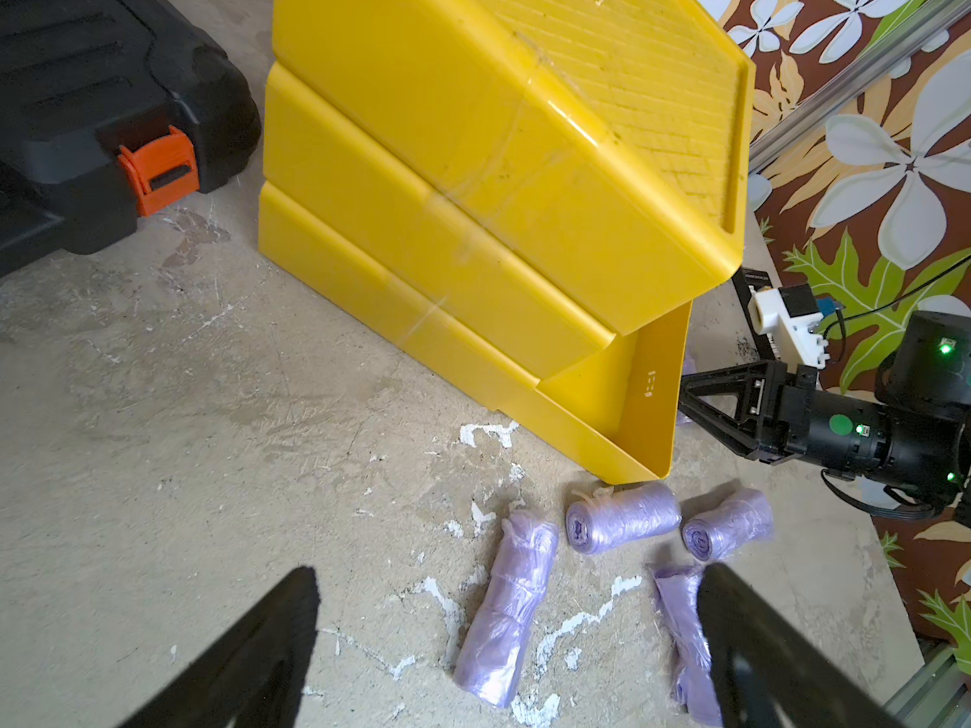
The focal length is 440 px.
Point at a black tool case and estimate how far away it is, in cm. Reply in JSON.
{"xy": [54, 67], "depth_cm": 21.2}
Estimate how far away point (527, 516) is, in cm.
30.1
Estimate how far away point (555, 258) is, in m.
0.205
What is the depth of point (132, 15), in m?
0.241
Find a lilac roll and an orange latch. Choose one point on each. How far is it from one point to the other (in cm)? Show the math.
Lilac roll: pixel (491, 654), depth ≈ 26.4 cm
Orange latch: pixel (162, 170), depth ≈ 24.5 cm
Gap across the image ≈ 32.4 cm
Depth gap = 26.4 − 24.5 = 1.9 cm
Total distance = √(gap across the image² + depth gap²) = √(32.4² + 1.9²) = 32.5 cm
